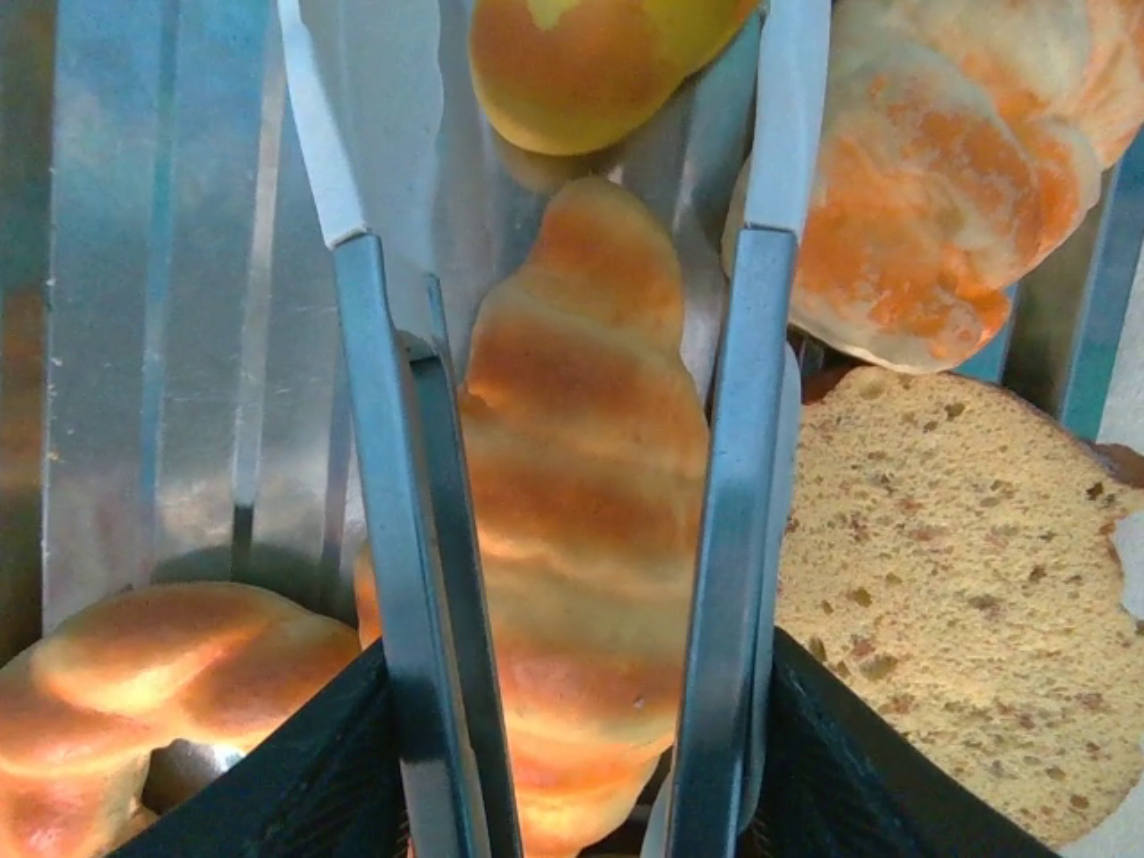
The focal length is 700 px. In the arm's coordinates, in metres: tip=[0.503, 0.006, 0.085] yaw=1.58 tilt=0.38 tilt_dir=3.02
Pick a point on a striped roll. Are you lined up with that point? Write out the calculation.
Striped roll: at (572, 485)
Going straight down, the gripper lands at: (576, 602)
Gap right in the image ≈ -0.001 m
Gap up in the image ≈ 0.019 m
Image right, in the arm's axes = (cos(yaw), sin(yaw)) = (cos(1.58), sin(1.58)) = (-0.009, 1.000)
Image up, in the arm's axes = (-sin(yaw), cos(yaw)) = (-1.000, -0.009)
Move = gap right * image right + gap up * image up = -0.001 * (-0.009, 1.000) + 0.019 * (-1.000, -0.009) = (-0.019, -0.001) m
Target = tip + move = (0.503, 0.006) + (-0.019, -0.001) = (0.484, 0.005) m
Length of the move = sqrt((-0.019)^2 + (-0.001)^2) = 0.019 m
Lined up (within 0.02 m)? 0.019 < 0.02, so yes
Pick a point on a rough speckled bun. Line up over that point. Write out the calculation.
Rough speckled bun: at (966, 610)
Going straight down, the gripper lands at: (576, 602)
Gap right in the image ≈ 0.081 m
Gap up in the image ≈ -0.012 m
Image right, in the arm's axes = (cos(yaw), sin(yaw)) = (cos(1.58), sin(1.58)) = (-0.009, 1.000)
Image up, in the arm's axes = (-sin(yaw), cos(yaw)) = (-1.000, -0.009)
Move = gap right * image right + gap up * image up = 0.081 * (-0.009, 1.000) + (-0.012) * (-1.000, -0.009) = (0.011, 0.081) m
Target = tip + move = (0.503, 0.006) + (0.011, 0.081) = (0.514, 0.087) m
Length of the move = sqrt(0.011^2 + 0.081^2) = 0.082 m
Lined up before the move (within 0.02 m)? 0.082 >= 0.02, so no
